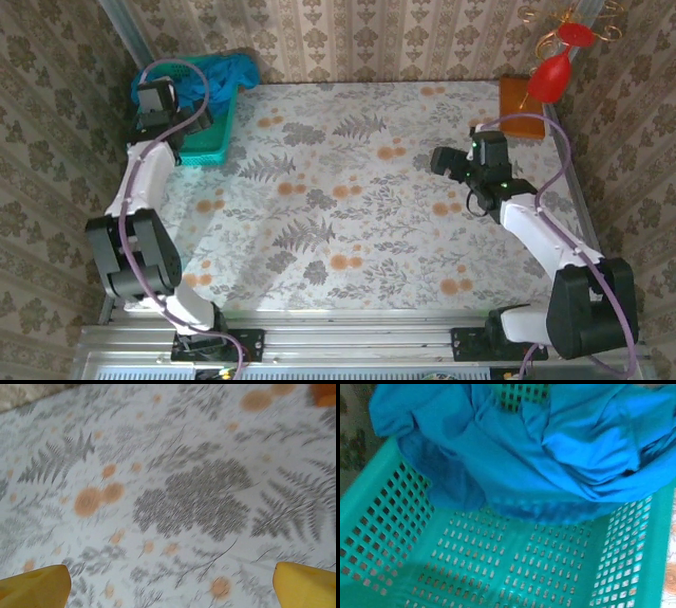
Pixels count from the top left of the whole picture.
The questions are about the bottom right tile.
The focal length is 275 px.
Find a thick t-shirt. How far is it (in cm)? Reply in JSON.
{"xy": [563, 453], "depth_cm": 25.1}
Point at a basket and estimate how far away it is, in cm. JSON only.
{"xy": [360, 552], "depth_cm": 24.1}
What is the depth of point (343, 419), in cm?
24.7
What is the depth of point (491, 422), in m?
0.259
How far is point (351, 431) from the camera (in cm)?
26.0
